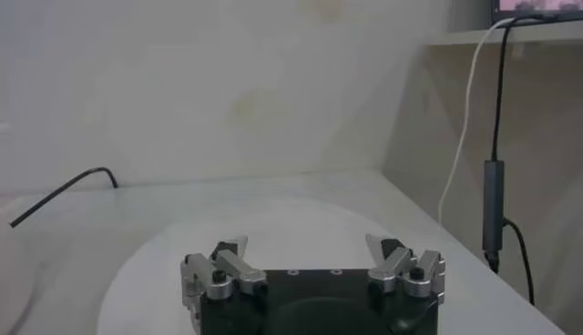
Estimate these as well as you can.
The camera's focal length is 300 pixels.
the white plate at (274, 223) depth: 17.1 inches
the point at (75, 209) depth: 19.7 inches
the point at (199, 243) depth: 15.3 inches
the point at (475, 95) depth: 25.1 inches
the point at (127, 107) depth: 21.1 inches
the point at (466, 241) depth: 30.3 inches
